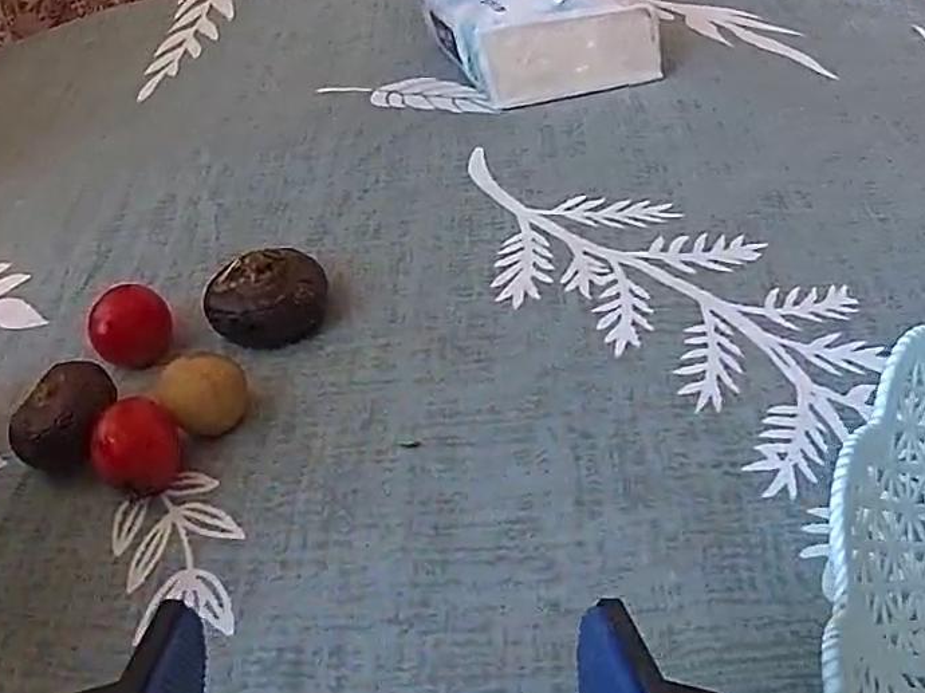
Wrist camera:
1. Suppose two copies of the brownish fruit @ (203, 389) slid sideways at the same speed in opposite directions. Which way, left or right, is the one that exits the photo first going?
Left
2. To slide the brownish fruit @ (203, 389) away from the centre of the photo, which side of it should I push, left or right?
Right
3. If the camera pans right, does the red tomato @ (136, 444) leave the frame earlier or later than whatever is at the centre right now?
Earlier
